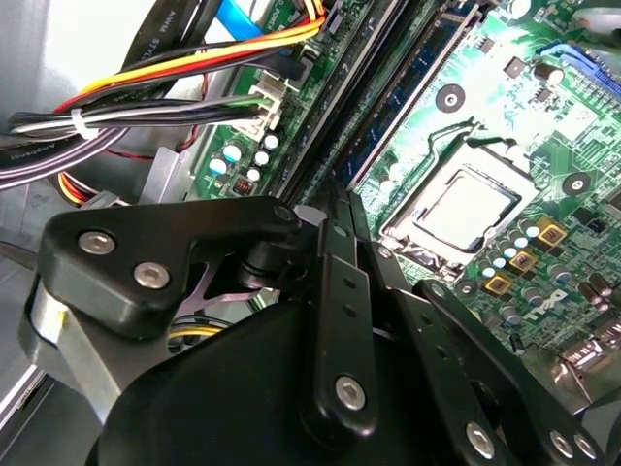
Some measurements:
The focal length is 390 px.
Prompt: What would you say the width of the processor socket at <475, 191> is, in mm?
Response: About 67 millimetres

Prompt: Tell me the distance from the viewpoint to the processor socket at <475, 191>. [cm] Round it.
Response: About 18 centimetres

